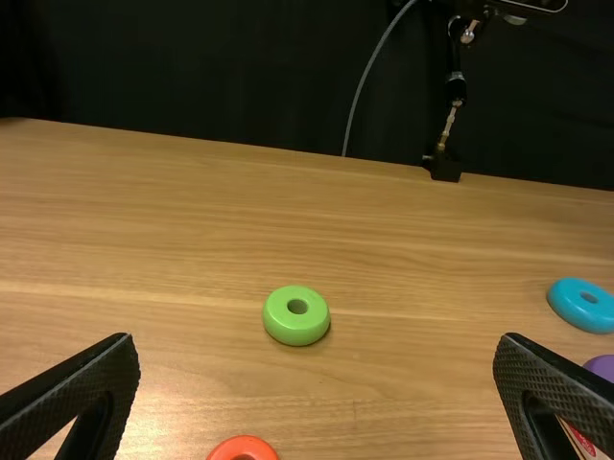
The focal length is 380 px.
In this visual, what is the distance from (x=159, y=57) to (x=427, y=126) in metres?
0.46

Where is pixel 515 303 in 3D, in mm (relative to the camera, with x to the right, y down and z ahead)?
(201, 74, 365)

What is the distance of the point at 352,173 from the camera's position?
1.859 ft

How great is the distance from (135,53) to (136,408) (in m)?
0.54

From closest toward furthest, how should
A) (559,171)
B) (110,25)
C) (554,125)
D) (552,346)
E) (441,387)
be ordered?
1. (441,387)
2. (552,346)
3. (110,25)
4. (554,125)
5. (559,171)

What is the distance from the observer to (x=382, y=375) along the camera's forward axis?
272 mm

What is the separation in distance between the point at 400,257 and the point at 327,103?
33.9 cm

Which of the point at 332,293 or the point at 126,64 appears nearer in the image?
the point at 332,293

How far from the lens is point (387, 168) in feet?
1.99

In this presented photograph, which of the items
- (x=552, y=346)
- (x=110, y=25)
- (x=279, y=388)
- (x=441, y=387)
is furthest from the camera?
(x=110, y=25)

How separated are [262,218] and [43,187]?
24.3 cm

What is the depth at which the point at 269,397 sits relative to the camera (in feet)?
0.80

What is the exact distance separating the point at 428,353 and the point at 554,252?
10.75 inches

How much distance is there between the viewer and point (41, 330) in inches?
10.24

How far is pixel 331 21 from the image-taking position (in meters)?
0.57

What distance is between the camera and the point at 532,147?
713 millimetres

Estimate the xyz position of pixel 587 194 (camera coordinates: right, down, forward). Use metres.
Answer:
(0.483, -0.060, 0.647)

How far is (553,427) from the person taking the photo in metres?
0.06

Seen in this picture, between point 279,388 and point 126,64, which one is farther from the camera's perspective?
point 126,64

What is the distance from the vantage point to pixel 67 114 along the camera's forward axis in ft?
2.02

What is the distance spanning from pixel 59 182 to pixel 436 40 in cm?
57.4

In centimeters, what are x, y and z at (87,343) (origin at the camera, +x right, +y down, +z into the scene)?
(-15.4, 8.0, 25.7)

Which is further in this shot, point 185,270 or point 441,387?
point 185,270
